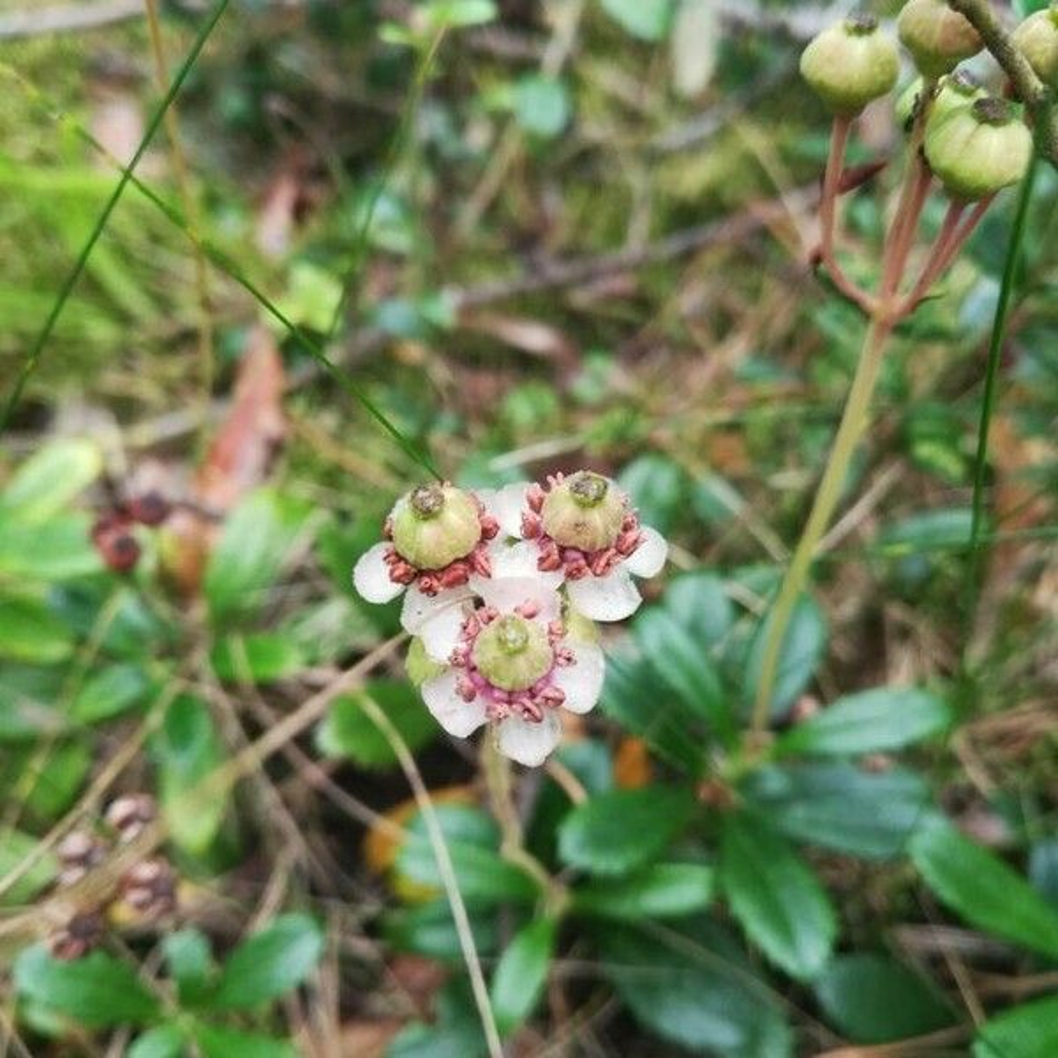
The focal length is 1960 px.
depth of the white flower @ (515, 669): 14 cm
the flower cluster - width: 2 cm
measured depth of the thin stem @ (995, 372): 15 cm
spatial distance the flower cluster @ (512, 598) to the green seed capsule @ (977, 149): 5 cm
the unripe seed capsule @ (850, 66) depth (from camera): 14 cm
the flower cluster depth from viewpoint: 14 cm
